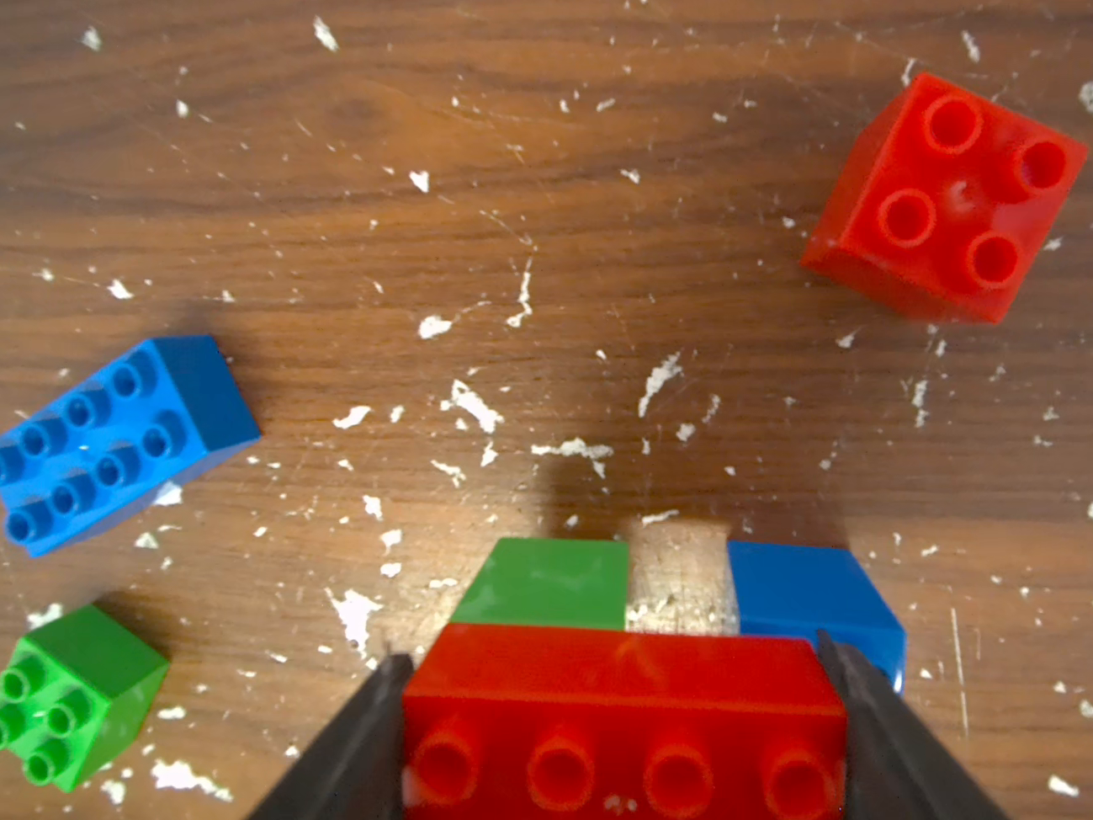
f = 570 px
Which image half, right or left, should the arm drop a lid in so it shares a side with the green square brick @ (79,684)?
Left
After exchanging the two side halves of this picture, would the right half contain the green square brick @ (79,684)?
Yes
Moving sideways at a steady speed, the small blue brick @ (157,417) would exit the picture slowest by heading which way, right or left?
Right
